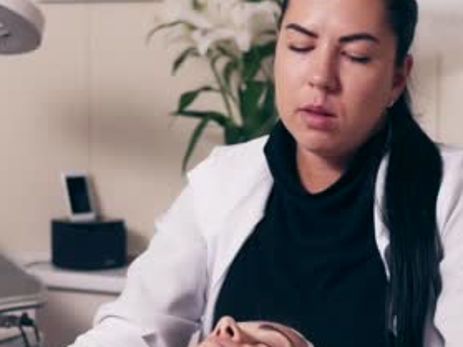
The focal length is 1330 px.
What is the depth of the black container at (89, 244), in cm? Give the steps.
Endpoints: (50, 244), (128, 244)
Physical span ≈ 14.7 cm
Span in the image = 128 − 50 = 78 px
Depth = focal length × physical span ÷ span in the image = 1330 × 14.7 ÷ 78 = 250.7 cm
